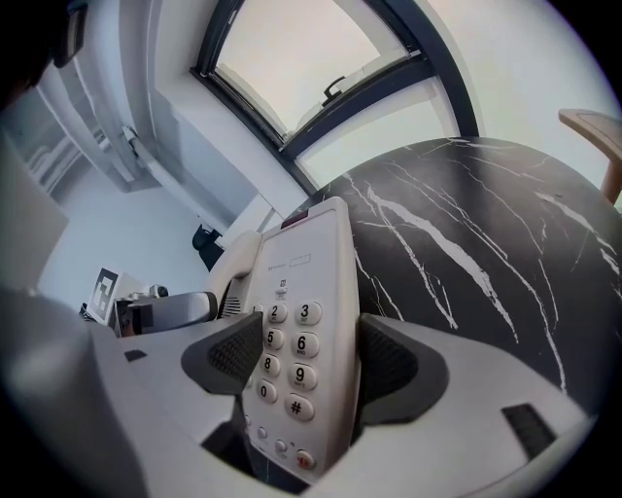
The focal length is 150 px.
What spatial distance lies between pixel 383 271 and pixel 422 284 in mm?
45

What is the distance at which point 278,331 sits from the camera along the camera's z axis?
98 millimetres

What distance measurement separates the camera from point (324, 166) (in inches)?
33.55

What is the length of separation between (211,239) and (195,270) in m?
0.45

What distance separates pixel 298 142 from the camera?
728 mm

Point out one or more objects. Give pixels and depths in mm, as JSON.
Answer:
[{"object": "keypad", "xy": [287, 350], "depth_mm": 90}]

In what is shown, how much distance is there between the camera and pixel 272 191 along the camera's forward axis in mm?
817

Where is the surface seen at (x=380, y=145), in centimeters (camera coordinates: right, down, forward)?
(32.7, -48.3, 59.3)

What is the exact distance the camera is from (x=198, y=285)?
134.5cm

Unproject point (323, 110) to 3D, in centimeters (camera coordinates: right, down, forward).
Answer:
(5.0, -63.2, 54.4)

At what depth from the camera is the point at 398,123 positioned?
1.527ft

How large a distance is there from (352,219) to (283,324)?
0.702 feet

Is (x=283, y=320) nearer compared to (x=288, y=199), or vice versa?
(x=283, y=320)

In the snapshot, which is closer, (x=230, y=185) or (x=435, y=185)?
(x=435, y=185)

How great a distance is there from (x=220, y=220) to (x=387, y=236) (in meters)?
1.39

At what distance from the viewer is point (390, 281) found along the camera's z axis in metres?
0.14

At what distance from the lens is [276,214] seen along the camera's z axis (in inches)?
29.89
